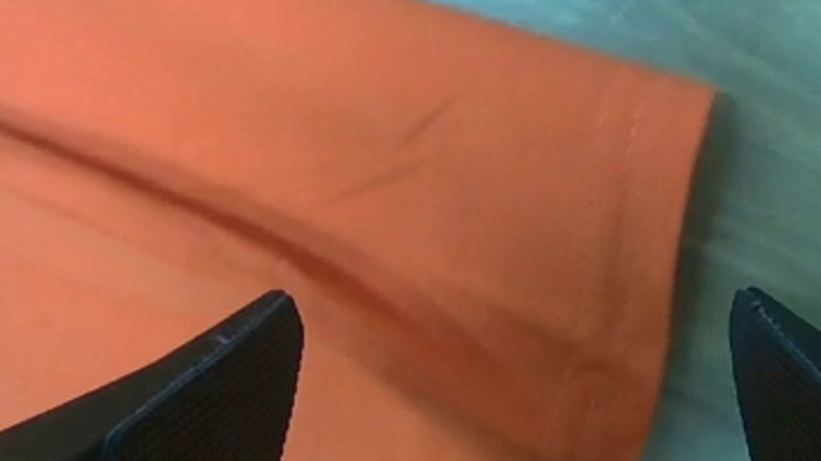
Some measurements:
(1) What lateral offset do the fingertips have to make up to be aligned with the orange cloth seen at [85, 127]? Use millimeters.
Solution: 93 left
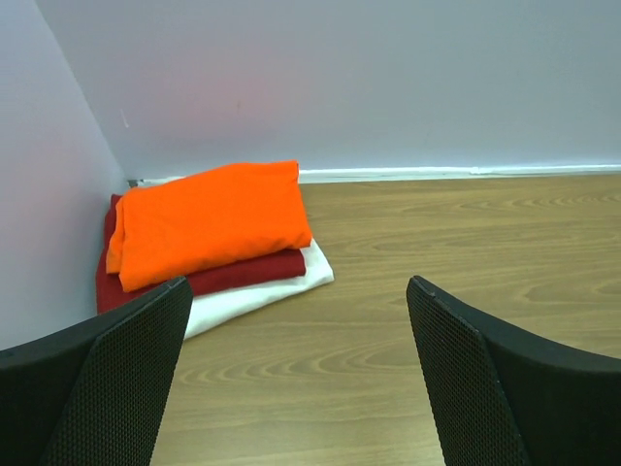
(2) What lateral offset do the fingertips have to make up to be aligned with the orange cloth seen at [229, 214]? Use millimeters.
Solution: 101 left
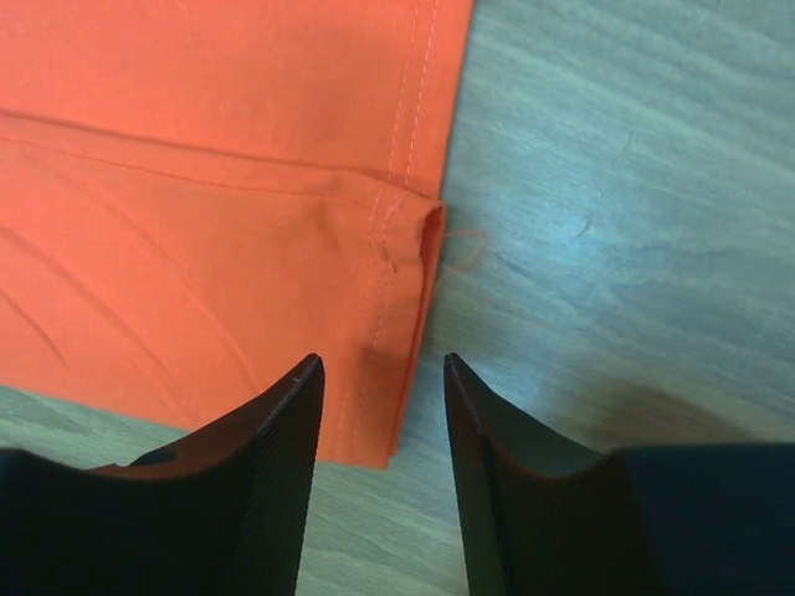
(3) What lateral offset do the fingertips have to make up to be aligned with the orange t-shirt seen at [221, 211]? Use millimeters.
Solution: 57 left
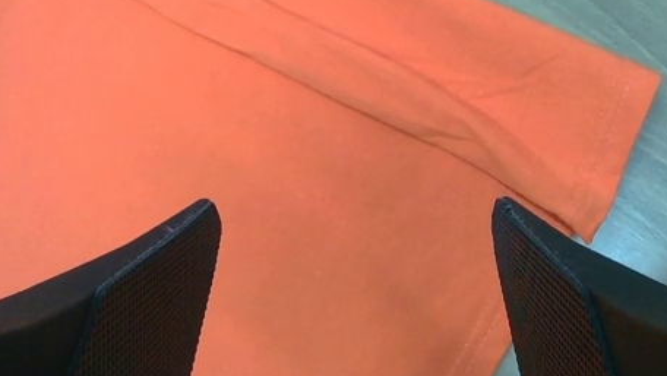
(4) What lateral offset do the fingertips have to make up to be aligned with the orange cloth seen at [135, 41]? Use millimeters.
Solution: 126 left
